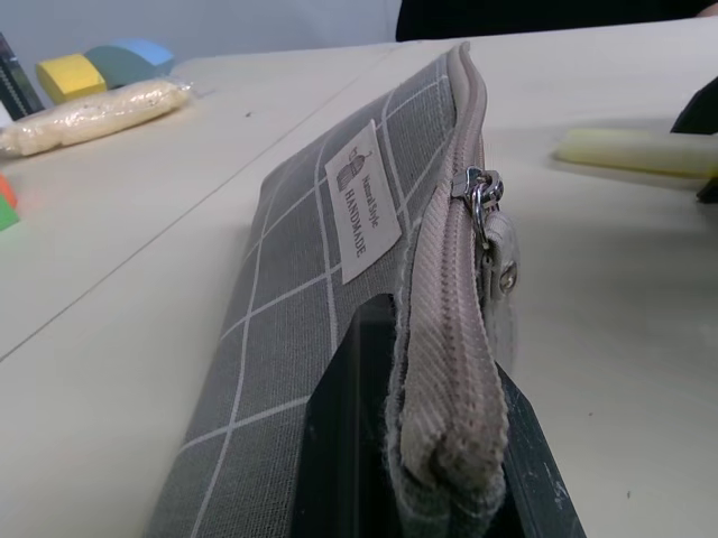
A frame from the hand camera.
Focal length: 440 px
[request] What depth does the camera see the spot at pixel (392,346) at? Reply in plain English.
[reply] Close to 2.8 inches.
[request] What depth does the camera see the spot at pixel (577,416) at? Reply in plain English.
[reply] Close to 5.1 inches.
[request] What depth does the camera see the spot at pixel (459,414) at? Reply in plain English.
[reply] Close to 2.2 inches.
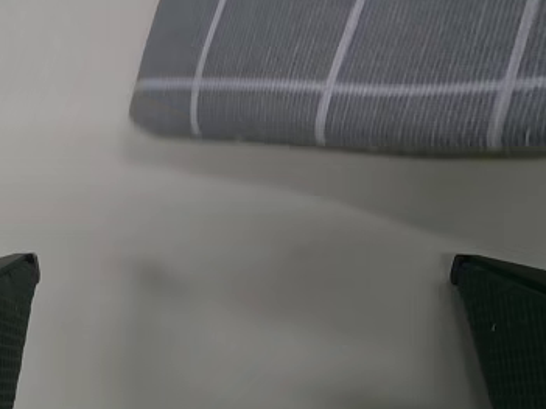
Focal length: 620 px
[request] What depth does the camera see the spot at pixel (492,229) at? Reply in plain English.
[reply] Close to 4.2 inches.
[request] What depth does the camera see the spot at pixel (238,157) at? Reply in plain English.
[reply] Close to 5.5 inches.
[request] What depth does the camera see the spot at pixel (257,221) at? Reply in plain English.
[reply] Close to 5.1 inches.
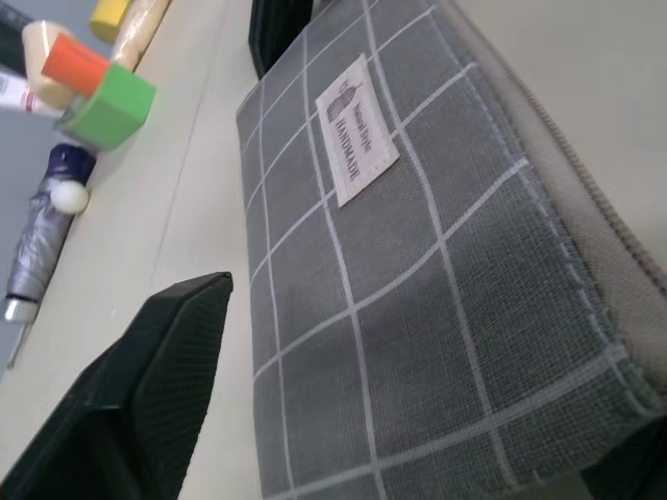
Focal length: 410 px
[request] What depth does the camera see the spot at pixel (306,472) at? Reply in plain English.
[reply] Close to 4.3 inches.
[request] What depth does the camera see the spot at pixel (24,232) at? Reply in plain English.
[reply] Close to 19.7 inches.
[request] What depth does the camera see the spot at pixel (585,442) at? Reply in plain English.
[reply] Close to 2.5 inches.
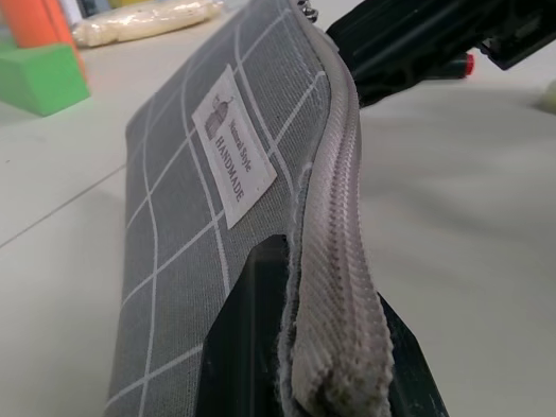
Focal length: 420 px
[request] What depth does the camera see the spot at pixel (309,106) at? Reply in plain English.
[reply] Close to 4.2 inches.
[request] What depth does the camera see the spot at pixel (168,126) at? Reply in plain English.
[reply] Close to 7.2 inches.
[request] What depth does the camera see the spot at pixel (70,71) at? Reply in plain English.
[reply] Close to 14.6 inches.
